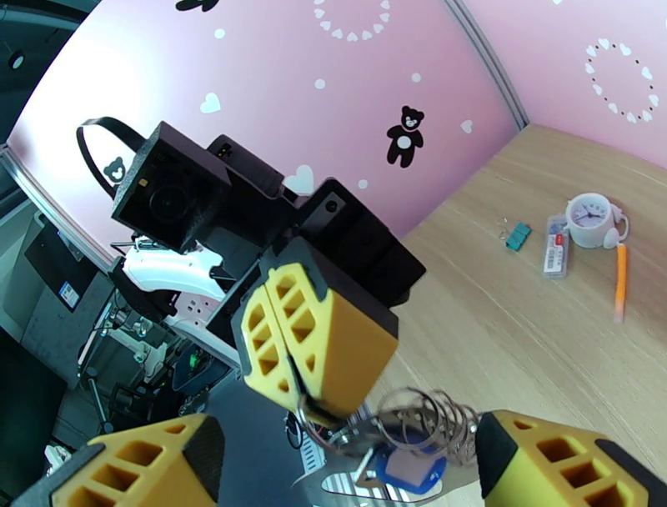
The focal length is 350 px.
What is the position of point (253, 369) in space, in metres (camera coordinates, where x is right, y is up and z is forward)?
(-0.034, -0.040, 0.123)

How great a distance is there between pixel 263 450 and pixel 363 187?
25.10 inches

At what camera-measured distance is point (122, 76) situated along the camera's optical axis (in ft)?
1.866

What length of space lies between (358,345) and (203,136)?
734 mm

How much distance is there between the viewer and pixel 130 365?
10.227 feet

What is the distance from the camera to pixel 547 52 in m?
0.526

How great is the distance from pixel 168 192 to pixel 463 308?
52.9 centimetres

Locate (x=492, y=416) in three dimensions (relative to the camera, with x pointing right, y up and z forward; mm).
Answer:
(40, -42, 83)

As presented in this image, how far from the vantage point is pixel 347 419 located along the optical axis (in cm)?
10.7

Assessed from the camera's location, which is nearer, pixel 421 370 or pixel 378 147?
pixel 421 370

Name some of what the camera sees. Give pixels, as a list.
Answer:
- dangling blue-tagged key (406, 471)

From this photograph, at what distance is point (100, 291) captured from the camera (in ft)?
8.767

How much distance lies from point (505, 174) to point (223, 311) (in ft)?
2.382

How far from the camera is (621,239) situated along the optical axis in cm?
41.3

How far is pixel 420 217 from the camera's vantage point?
35.13 inches

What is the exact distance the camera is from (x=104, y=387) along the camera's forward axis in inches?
108.03

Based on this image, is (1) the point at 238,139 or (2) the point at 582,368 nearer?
(2) the point at 582,368

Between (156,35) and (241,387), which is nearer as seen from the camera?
(156,35)
